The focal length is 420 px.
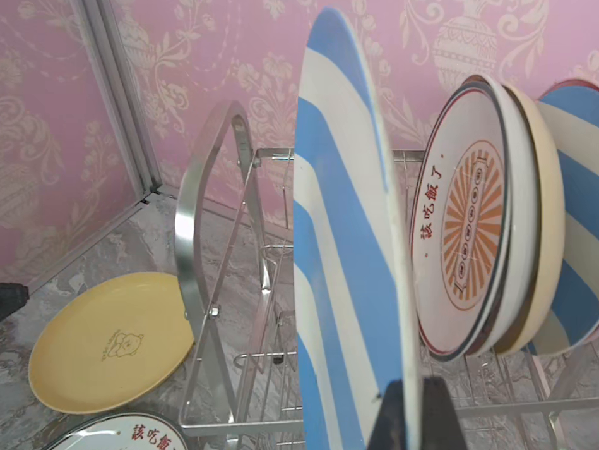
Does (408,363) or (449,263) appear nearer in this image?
(408,363)

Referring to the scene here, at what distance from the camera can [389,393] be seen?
0.294ft

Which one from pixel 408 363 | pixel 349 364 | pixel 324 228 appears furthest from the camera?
pixel 324 228

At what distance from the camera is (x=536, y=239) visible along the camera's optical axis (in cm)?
22.9

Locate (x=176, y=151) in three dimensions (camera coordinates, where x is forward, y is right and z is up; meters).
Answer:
(0.910, -0.227, 0.140)

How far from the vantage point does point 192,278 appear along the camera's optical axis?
309 millimetres

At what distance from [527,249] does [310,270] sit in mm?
124

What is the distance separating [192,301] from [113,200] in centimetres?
70.6

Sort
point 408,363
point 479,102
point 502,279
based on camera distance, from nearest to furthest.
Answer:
1. point 408,363
2. point 502,279
3. point 479,102

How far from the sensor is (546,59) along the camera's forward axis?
41.9 centimetres

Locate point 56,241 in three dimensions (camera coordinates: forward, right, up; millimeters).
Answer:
(890, -404, -17)

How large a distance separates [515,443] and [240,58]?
64.4 centimetres

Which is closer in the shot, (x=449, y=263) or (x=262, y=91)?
(x=449, y=263)

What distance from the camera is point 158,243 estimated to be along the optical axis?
84.8 cm

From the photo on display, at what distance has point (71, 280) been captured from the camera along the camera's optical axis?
80.9cm

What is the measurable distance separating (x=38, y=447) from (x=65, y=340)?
127 mm

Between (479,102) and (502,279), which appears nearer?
(502,279)

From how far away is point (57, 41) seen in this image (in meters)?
0.750

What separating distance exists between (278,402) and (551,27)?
1.841 ft

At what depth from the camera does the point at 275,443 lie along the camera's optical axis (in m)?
0.593

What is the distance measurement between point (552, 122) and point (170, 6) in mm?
602

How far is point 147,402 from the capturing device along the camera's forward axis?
2.146 ft

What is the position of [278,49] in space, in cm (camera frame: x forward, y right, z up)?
(62.6, -2.8, 24.1)
